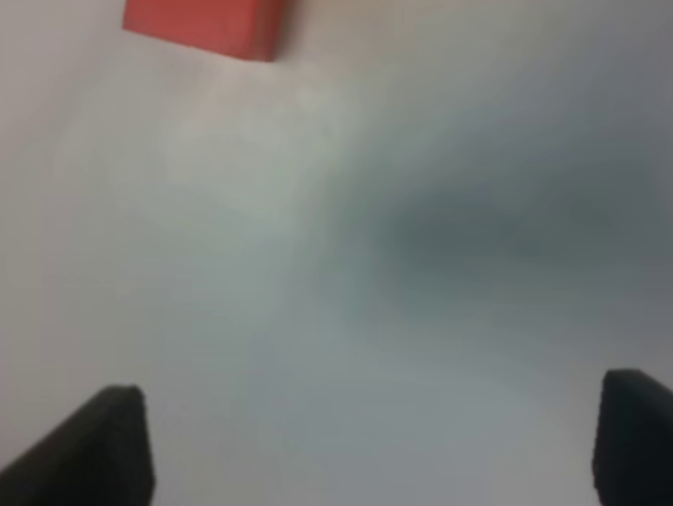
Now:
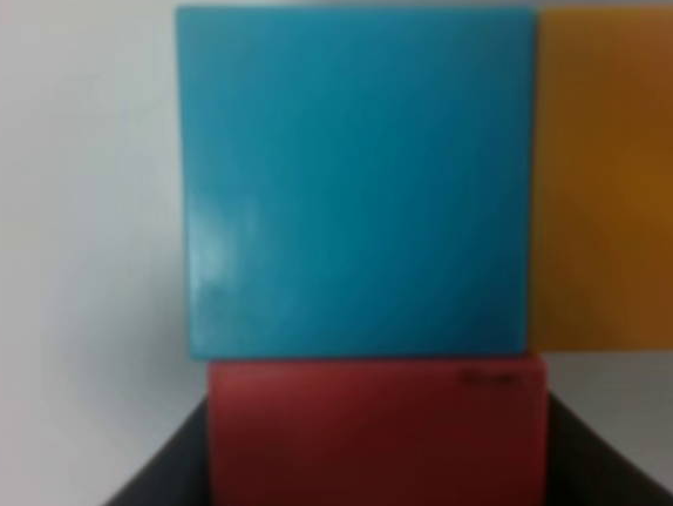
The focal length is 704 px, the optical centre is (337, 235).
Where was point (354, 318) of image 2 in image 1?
out of view
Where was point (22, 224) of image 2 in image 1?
out of view
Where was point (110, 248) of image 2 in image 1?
out of view
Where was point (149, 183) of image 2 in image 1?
out of view
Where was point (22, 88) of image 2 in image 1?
out of view
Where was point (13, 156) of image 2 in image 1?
out of view
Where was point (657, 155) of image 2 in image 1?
out of view
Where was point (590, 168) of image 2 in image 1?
out of view
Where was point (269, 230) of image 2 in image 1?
out of view
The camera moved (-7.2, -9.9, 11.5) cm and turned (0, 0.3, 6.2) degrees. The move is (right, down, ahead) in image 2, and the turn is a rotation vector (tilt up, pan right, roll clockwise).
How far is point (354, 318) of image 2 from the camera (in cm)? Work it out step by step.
Match in image 1: out of view, so can't triangulate
Estimated depth ≈ 9.8 cm
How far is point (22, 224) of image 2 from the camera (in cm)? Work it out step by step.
Match in image 1: out of view, so can't triangulate
Estimated depth ≈ 14.7 cm
